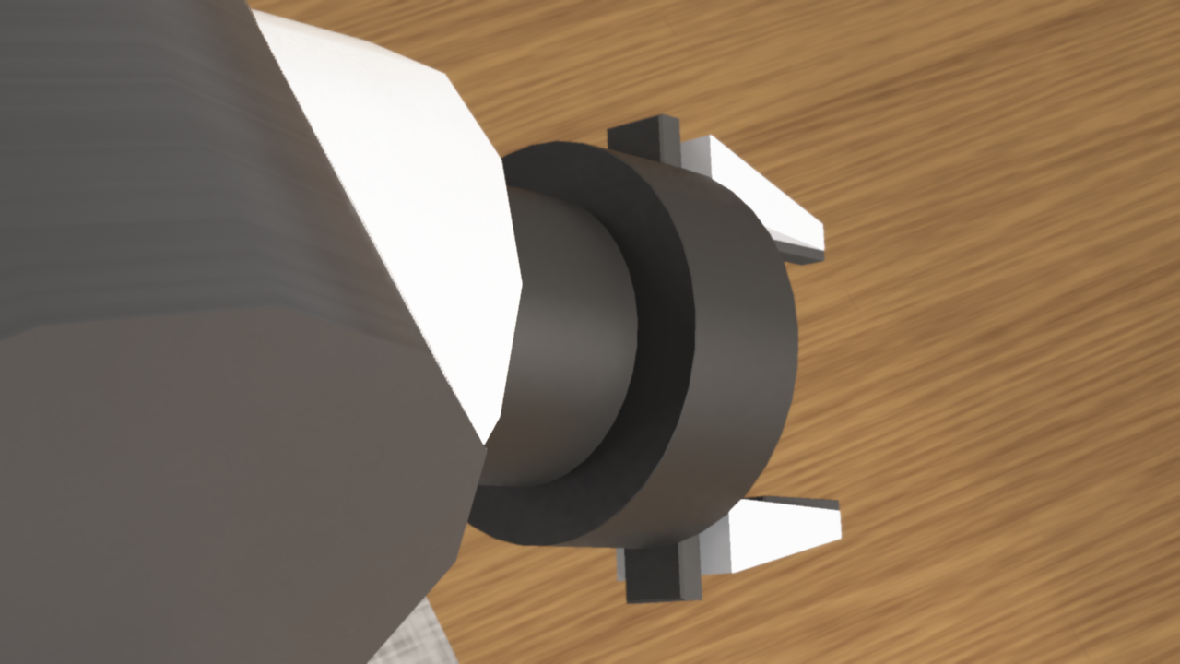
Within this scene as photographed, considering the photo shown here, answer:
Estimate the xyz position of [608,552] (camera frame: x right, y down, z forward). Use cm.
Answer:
(1.6, 19.2, 170.9)

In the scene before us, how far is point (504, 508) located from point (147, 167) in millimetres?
151

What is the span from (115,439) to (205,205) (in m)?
0.03

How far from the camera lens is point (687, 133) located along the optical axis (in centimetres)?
198.1

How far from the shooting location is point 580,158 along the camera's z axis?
33.6cm

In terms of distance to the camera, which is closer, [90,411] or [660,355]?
[90,411]

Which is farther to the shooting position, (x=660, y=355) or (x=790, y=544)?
(x=790, y=544)

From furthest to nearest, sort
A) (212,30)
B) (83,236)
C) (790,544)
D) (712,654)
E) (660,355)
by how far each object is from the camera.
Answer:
1. (712,654)
2. (790,544)
3. (660,355)
4. (212,30)
5. (83,236)

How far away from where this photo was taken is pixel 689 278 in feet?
1.04

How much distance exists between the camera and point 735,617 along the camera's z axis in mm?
1676

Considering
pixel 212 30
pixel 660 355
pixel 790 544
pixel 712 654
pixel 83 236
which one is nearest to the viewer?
pixel 83 236

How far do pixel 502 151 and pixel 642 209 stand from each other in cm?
164.9

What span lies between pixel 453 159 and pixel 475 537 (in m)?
1.46

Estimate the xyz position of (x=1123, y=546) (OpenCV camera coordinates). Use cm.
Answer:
(46.7, 18.8, 172.0)

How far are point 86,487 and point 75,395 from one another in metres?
0.02

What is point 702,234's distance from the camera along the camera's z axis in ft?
1.07

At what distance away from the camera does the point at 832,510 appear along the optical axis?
39.4 cm

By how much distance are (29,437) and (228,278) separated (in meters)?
0.03

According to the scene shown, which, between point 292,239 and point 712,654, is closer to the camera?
point 292,239

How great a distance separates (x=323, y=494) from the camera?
0.23 metres

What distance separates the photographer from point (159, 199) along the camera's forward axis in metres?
0.20

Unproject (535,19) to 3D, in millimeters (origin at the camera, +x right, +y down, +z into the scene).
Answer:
(-58, -328, 2066)

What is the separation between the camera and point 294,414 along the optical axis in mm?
210
